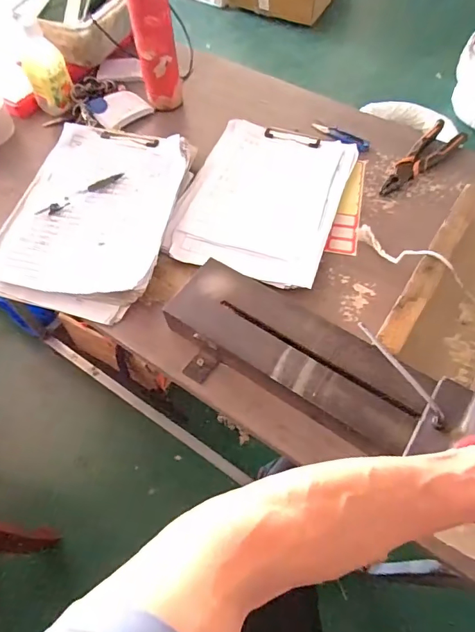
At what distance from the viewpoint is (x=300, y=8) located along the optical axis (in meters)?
1.93

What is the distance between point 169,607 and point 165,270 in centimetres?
45.3

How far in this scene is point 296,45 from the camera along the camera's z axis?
1904mm

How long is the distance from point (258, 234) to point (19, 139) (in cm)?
47.4

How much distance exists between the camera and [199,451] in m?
1.10

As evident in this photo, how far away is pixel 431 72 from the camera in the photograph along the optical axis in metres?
1.86

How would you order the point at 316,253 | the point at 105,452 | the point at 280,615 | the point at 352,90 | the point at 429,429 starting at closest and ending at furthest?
the point at 429,429
the point at 280,615
the point at 316,253
the point at 105,452
the point at 352,90

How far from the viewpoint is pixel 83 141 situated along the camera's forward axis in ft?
2.31

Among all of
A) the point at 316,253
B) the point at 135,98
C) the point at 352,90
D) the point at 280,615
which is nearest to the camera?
the point at 280,615

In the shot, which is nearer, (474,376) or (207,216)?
(474,376)

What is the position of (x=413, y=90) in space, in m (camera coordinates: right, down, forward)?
(0.730, -0.940, 1.836)

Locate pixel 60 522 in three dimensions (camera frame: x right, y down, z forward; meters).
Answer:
(-0.431, 0.505, 1.078)

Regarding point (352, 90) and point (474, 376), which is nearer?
point (474, 376)

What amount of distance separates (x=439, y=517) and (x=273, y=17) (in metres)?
2.28

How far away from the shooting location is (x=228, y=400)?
0.53 metres

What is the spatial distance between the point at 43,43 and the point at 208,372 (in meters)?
0.59

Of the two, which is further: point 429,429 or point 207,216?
point 207,216

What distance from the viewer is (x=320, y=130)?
29.60 inches

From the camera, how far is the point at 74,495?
110.0 cm

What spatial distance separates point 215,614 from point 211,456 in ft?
2.83

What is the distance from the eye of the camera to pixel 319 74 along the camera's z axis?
1808 millimetres

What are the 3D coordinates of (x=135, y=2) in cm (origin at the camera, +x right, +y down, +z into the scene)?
(-14.9, -46.0, 64.8)

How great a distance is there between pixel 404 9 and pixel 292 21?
18.93 inches
